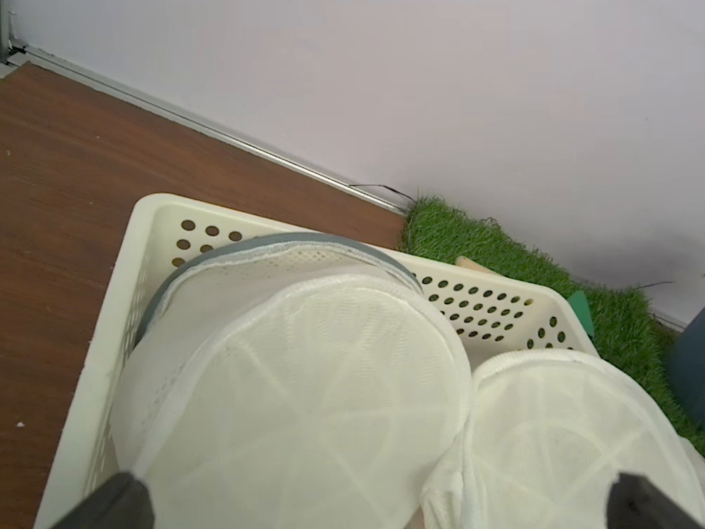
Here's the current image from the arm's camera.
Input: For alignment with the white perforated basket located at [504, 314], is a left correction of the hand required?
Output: no
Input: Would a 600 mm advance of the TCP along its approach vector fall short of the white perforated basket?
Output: no
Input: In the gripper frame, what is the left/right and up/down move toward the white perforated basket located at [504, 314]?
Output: 115 mm right / 169 mm down
